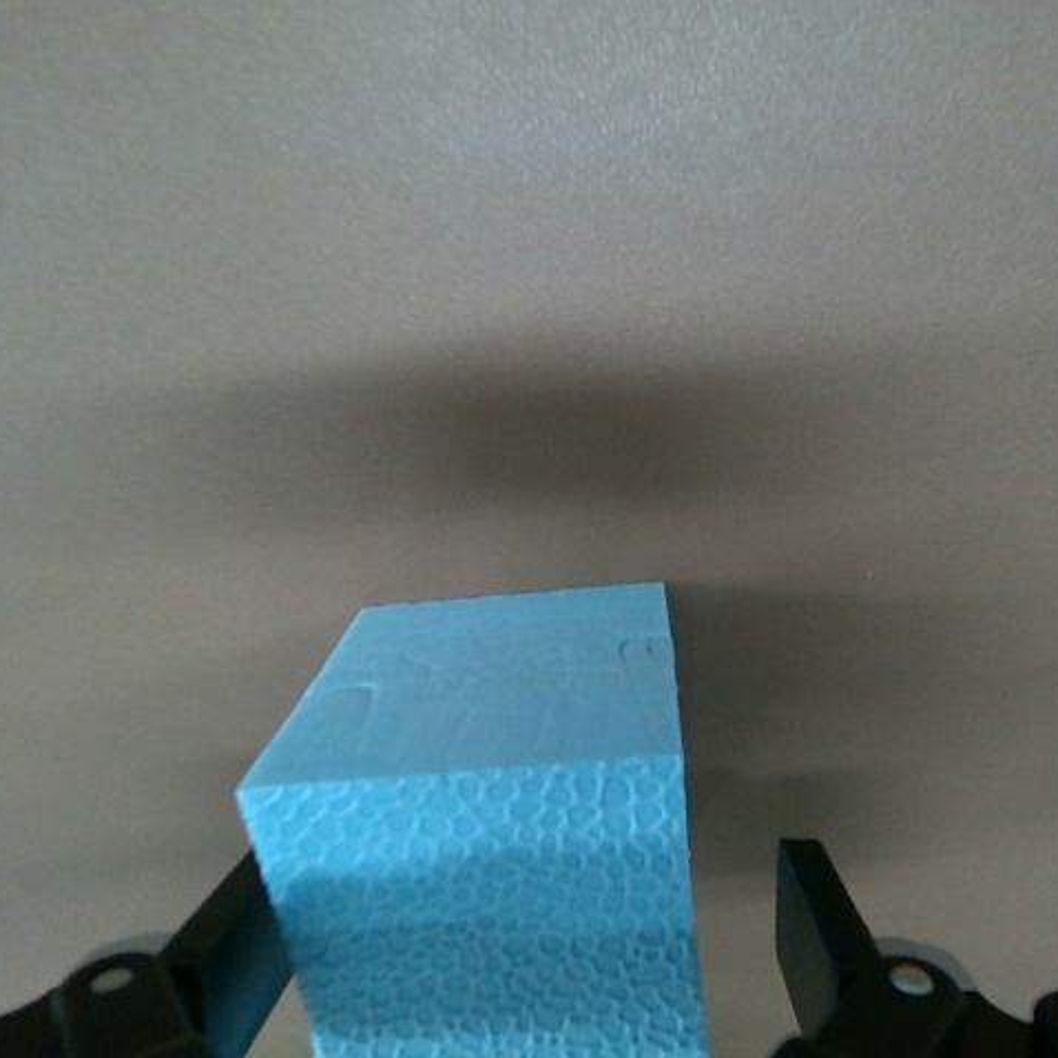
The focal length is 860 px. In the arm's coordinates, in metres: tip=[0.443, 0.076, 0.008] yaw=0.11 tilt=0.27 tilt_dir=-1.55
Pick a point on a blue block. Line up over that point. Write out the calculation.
Blue block: pixel (485, 851)
Going straight down, the gripper lands at: (548, 818)
Error right in the picture ≈ -0.003 m
Error up in the picture ≈ 0.040 m (measured parallel to the ground, though from here the point appears below the landing spot)
Picture right, in the arm's axes = (cos(yaw), sin(yaw)) = (cos(0.11), sin(0.11)) = (0.994, 0.110)
Picture up, in the arm's axes = (-sin(yaw), cos(yaw)) = (-0.110, 0.994)
Move = error right × picture right + error up × picture up = -0.003 × (0.994, 0.110) + 0.040 × (-0.110, 0.994) = (-0.007, 0.039) m
New position = tip + move = (0.443, 0.076) + (-0.007, 0.039) = (0.436, 0.115) m
Distance to move = √((-0.007)² + 0.039²) = 0.040 m
Lined up to begin with (within 0.02 m)? 0.040 ≥ 0.02, so no
